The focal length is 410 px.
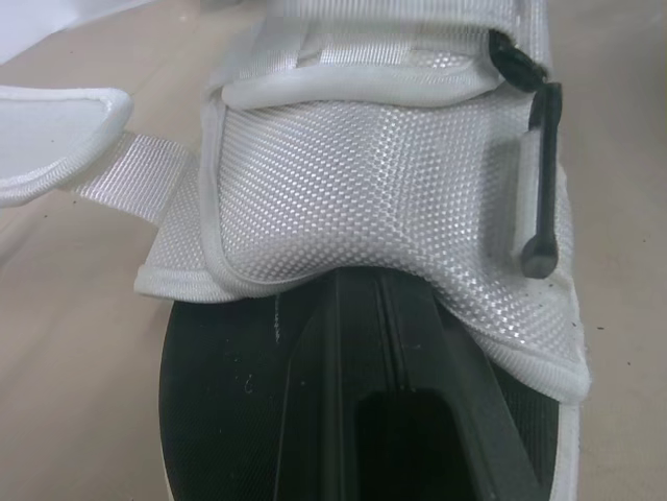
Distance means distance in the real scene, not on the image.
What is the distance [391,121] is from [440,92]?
12 millimetres

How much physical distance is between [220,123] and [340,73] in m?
0.034

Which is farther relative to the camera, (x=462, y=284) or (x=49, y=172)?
(x=49, y=172)

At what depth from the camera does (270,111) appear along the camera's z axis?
0.319ft

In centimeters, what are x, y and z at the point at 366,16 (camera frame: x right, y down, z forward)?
(0.7, -5.1, 8.9)

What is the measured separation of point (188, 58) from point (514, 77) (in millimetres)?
281

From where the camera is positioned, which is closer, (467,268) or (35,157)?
(467,268)

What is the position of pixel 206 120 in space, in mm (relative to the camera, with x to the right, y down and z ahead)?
(-34, -34, 107)

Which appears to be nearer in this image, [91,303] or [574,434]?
[574,434]

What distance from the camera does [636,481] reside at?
0.249ft

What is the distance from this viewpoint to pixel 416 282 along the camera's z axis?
6.9cm

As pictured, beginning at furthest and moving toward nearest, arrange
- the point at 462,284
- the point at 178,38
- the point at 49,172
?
1. the point at 178,38
2. the point at 49,172
3. the point at 462,284

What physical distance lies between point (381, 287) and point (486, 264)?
0.073ft

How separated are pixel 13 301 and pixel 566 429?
0.186 meters

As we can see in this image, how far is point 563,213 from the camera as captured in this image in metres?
0.084

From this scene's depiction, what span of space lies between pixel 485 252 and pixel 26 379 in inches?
5.50

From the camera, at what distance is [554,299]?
0.257 feet

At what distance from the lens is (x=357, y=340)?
0.061 meters

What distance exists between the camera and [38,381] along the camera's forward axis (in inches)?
4.89

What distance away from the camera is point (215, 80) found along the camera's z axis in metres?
0.107

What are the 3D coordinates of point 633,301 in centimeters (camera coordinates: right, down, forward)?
(7.1, 1.2, 9.6)

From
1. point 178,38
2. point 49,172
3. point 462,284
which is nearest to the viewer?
point 462,284

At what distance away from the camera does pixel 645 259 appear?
0.343ft
